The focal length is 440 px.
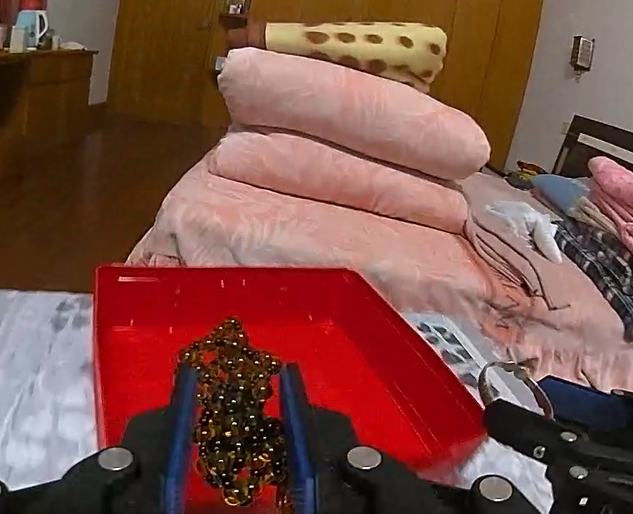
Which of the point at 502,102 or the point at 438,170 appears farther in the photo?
the point at 502,102

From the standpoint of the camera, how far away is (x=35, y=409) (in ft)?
0.81

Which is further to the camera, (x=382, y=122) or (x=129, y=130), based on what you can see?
(x=129, y=130)

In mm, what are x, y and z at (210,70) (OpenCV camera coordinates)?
(-862, -1610, 3449)

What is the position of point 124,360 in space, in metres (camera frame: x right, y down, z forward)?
(-0.154, 0.085, 0.324)

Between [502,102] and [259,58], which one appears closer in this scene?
[259,58]

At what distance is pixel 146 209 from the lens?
181.7 centimetres

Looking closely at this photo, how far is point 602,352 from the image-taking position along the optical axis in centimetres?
92.6

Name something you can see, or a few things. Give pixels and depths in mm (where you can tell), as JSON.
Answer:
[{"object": "red tray", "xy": [381, 334], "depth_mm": 396}, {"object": "beaded necklace", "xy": [238, 412]}]

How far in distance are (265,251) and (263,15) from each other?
2.76m

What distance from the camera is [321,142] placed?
0.96 m

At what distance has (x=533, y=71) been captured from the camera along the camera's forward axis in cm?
306.2

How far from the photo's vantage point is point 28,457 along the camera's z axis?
211 millimetres

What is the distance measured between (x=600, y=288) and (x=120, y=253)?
1540 millimetres

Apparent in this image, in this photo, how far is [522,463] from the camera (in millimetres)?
330

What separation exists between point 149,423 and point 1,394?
252 mm

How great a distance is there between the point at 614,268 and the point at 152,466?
1.26 metres

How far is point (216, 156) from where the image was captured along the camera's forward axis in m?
0.96
